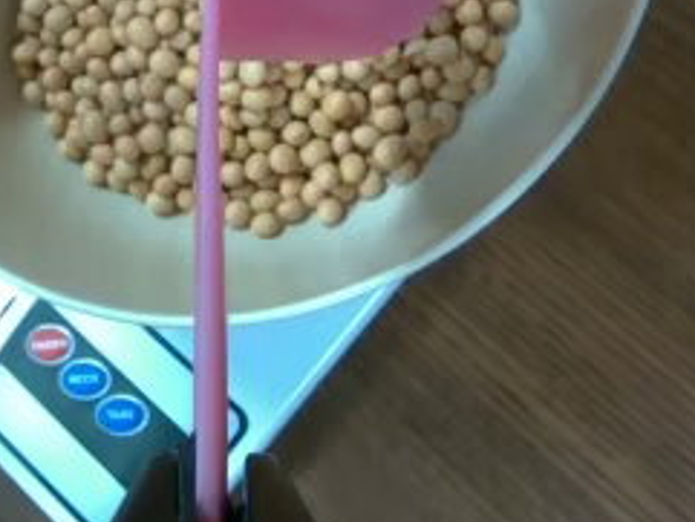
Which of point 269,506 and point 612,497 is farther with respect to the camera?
point 612,497

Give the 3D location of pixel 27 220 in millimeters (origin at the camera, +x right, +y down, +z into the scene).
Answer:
(-69, -8, 194)

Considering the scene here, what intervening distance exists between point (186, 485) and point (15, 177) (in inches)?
5.56

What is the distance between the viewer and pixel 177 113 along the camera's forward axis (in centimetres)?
21.9

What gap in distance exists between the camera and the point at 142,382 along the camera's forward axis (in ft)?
0.824

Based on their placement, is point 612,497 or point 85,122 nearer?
point 85,122

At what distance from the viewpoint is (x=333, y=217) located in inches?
8.62

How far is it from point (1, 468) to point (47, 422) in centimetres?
3.2

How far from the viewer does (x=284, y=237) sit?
220mm

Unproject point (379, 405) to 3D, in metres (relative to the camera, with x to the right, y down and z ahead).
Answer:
(0.007, 0.039, 0.265)

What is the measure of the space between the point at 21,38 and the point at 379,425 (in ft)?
0.463

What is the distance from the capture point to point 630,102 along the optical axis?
26.1cm

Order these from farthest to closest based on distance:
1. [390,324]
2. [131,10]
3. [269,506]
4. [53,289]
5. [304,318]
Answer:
[390,324], [304,318], [131,10], [53,289], [269,506]

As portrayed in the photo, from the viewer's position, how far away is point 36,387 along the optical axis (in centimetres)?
25.7

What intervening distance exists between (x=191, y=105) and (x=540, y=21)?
0.266 feet

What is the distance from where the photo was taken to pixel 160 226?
0.219m

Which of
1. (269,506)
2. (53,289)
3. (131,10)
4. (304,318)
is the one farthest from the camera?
(304,318)

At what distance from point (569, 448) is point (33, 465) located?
0.474ft

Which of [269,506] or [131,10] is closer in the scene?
[269,506]

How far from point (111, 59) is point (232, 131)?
0.036m

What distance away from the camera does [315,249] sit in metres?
0.208

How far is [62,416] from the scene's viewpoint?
0.256 meters

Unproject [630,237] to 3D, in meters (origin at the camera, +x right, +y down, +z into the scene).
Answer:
(0.073, -0.007, 0.260)
